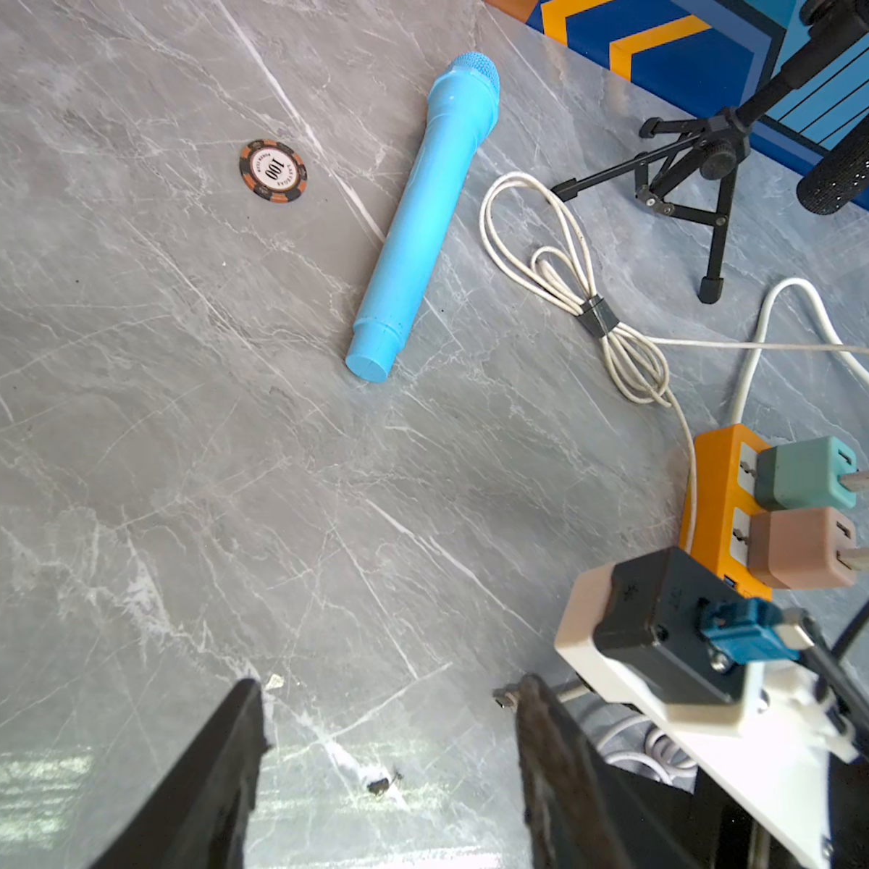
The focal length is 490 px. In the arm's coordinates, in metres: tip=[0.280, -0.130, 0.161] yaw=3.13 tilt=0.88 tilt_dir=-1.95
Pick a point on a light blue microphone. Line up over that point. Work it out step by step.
Light blue microphone: at (425, 218)
Where the gripper would land: (264, 647)
Error right in the image ≈ 0.069 m
Error up in the image ≈ 0.219 m
Image right, in the arm's axes = (cos(yaw), sin(yaw)) = (cos(3.13), sin(3.13)) = (-1.000, 0.012)
Image up, in the arm's axes = (-sin(yaw), cos(yaw)) = (-0.012, -1.000)
Move = error right × image right + error up × image up = 0.069 × (-1.000, 0.012) + 0.219 × (-0.012, -1.000) = (-0.072, -0.218) m
New position = tip + move = (0.280, -0.130) + (-0.072, -0.218) = (0.208, -0.348) m
Distance to move = √((-0.072)² + (-0.218)²) = 0.230 m
Lined up already (within 0.02 m)? 0.230 ≥ 0.02, so no
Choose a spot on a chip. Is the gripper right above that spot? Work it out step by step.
Chip: at (273, 171)
Where the gripper would land: (264, 647)
Error right in the image ≈ -0.016 m
Error up in the image ≈ 0.247 m
Image right, in the arm's axes = (cos(yaw), sin(yaw)) = (cos(3.13), sin(3.13)) = (-1.000, 0.012)
Image up, in the arm's axes = (-sin(yaw), cos(yaw)) = (-0.012, -1.000)
Move = error right × image right + error up × image up = -0.016 × (-1.000, 0.012) + 0.247 × (-0.012, -1.000) = (0.013, -0.247) m
New position = tip + move = (0.280, -0.130) + (0.013, -0.247) = (0.293, -0.377) m
Distance to move = √(0.013² + (-0.247)²) = 0.247 m
Lined up (within 0.02 m)? 0.247 ≥ 0.02, so no
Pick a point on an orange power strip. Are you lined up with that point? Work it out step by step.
Orange power strip: at (718, 481)
Where the gripper would land: (264, 647)
Error right in the image ≈ 0.295 m
Error up in the image ≈ 0.091 m
Image right, in the arm's axes = (cos(yaw), sin(yaw)) = (cos(3.13), sin(3.13)) = (-1.000, 0.012)
Image up, in the arm's axes = (-sin(yaw), cos(yaw)) = (-0.012, -1.000)
Move = error right × image right + error up × image up = 0.295 × (-1.000, 0.012) + 0.091 × (-0.012, -1.000) = (-0.296, -0.087) m
New position = tip + move = (0.280, -0.130) + (-0.296, -0.087) = (-0.016, -0.217) m
Distance to move = √((-0.296)² + (-0.087)²) = 0.309 m
Lined up (within 0.02 m)? 0.309 ≥ 0.02, so no
